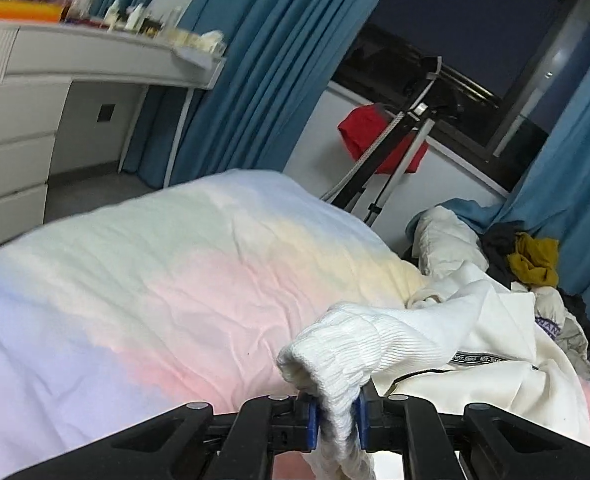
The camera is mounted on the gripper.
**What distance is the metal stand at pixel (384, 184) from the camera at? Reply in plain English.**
Roughly 151cm.

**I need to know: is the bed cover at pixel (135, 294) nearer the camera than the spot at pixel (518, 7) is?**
Yes

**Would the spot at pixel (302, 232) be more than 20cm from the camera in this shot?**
Yes

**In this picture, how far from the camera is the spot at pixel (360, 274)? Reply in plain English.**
Depth: 52cm.

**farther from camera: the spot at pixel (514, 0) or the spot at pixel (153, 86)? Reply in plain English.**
The more distant is the spot at pixel (153, 86).

